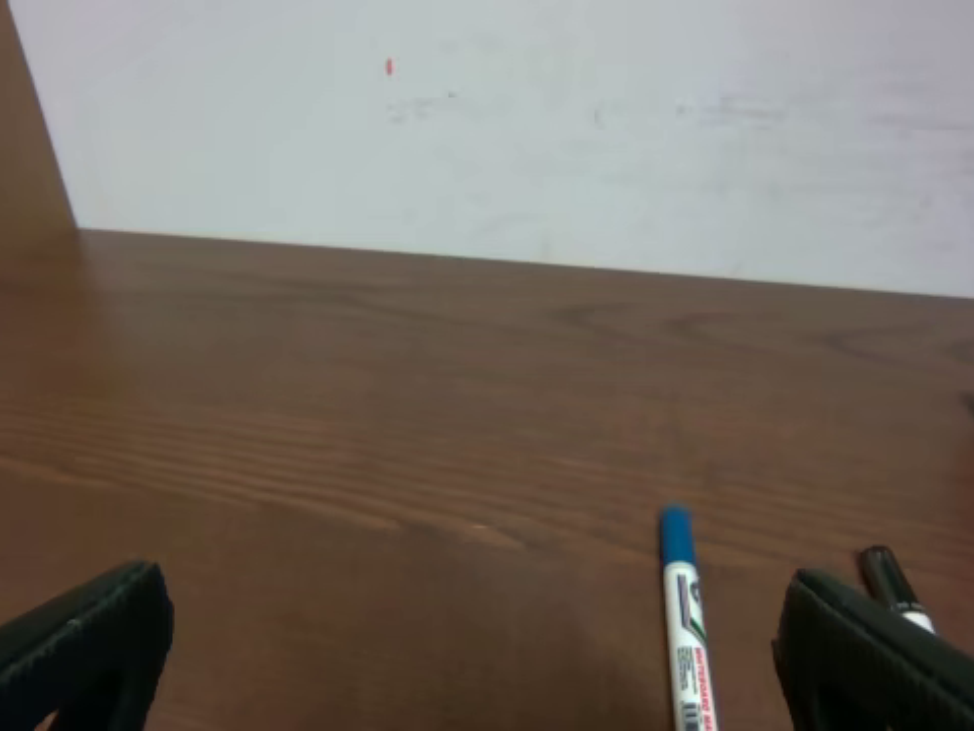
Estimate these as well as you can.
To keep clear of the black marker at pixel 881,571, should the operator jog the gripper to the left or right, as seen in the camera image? left
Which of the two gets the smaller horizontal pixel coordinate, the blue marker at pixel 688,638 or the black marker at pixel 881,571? the blue marker
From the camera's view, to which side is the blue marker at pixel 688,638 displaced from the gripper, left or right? right
